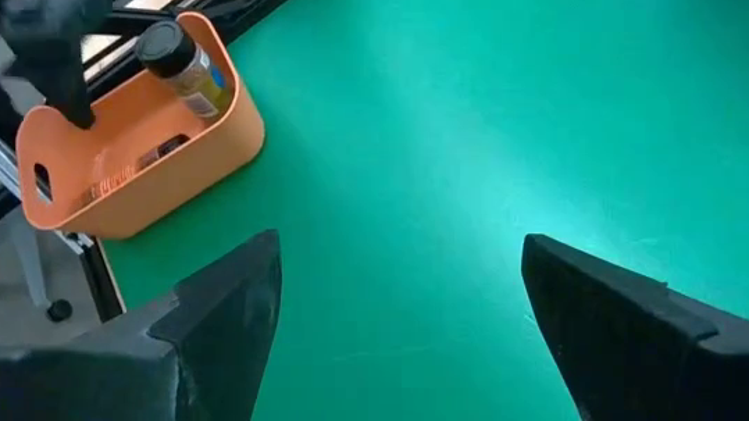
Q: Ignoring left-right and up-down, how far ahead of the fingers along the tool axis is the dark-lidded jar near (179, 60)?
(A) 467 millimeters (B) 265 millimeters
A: B
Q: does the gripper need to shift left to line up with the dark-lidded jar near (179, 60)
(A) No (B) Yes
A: B
